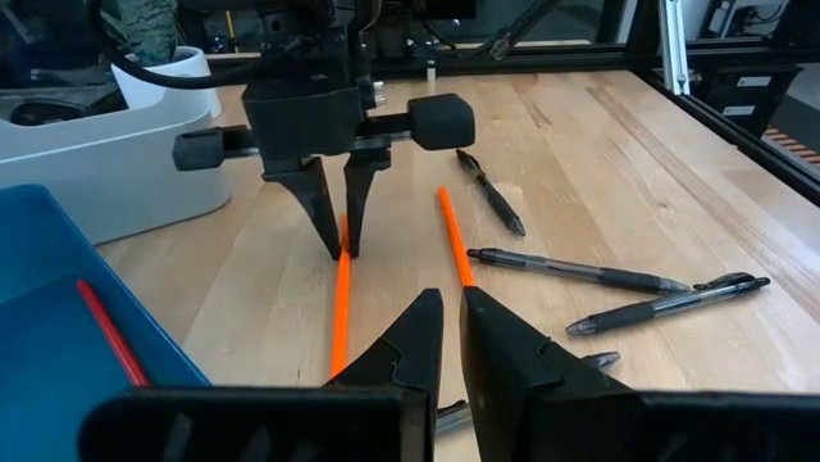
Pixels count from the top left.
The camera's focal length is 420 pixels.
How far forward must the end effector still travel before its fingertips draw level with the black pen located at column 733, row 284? about 135 mm
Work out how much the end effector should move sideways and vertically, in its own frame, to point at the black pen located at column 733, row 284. right by 189 mm, down by 61 mm
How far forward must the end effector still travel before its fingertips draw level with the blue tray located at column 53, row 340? about 113 mm
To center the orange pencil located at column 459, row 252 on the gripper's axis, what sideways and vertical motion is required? right by 21 mm, down by 56 mm
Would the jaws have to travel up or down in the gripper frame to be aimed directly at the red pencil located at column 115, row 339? down
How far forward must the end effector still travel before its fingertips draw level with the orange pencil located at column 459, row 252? about 176 mm
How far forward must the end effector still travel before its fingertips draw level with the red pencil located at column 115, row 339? about 106 mm
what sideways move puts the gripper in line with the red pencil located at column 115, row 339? left by 183 mm
